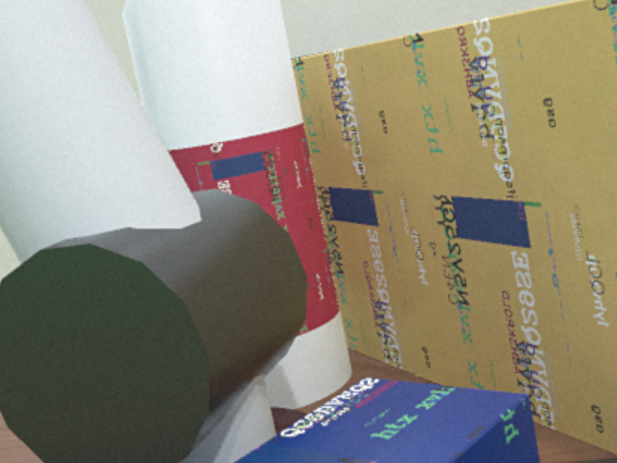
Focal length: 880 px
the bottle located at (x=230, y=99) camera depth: 47.4 centimetres
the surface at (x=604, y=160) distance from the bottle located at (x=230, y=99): 21.6 centimetres
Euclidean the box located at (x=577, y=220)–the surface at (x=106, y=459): 20.1 centimetres
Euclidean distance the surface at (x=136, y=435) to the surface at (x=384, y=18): 252.0 centimetres
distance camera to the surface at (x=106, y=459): 32.7 centimetres
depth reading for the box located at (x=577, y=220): 35.3 centimetres
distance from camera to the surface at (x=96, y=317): 31.4 centimetres
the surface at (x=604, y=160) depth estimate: 33.0 centimetres
